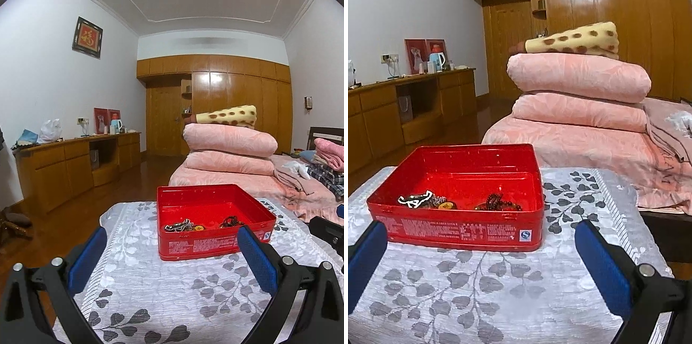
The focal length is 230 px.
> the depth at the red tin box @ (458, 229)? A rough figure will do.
28 centimeters
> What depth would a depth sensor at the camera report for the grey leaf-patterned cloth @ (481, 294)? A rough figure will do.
23 centimeters
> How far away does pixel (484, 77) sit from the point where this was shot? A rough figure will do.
392 centimeters
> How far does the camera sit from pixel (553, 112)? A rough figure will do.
97 centimeters
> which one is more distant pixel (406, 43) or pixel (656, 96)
pixel (656, 96)
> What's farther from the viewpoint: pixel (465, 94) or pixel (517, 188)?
pixel (465, 94)
